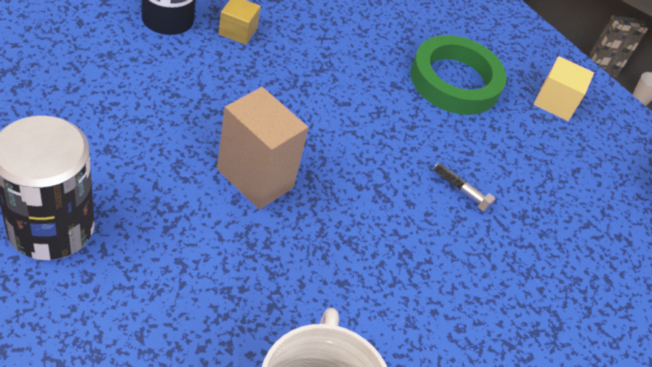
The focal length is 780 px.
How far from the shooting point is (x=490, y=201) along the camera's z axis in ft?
2.577

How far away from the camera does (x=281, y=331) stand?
26.36 inches

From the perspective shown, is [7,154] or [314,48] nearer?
[7,154]

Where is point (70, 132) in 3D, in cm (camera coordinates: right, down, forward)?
(-20.5, -4.1, 62.2)

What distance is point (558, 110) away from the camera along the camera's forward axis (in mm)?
911

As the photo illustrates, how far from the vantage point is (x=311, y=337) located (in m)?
0.558

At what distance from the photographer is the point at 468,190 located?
79.6 centimetres

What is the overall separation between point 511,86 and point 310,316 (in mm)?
417

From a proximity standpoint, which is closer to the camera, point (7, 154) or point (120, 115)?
point (7, 154)

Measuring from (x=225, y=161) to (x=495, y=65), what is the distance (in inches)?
14.22

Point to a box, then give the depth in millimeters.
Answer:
[260, 147], 690 millimeters

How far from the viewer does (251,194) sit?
74.3 cm

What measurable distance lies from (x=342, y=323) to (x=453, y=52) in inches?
15.82

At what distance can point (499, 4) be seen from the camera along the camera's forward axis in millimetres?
1038

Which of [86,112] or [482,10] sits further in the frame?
[482,10]

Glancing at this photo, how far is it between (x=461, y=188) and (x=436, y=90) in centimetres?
13.3

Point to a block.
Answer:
(563, 88)

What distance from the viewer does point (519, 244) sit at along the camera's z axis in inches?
30.77

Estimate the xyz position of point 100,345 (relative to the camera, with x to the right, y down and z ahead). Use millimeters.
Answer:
(-183, 132, 631)
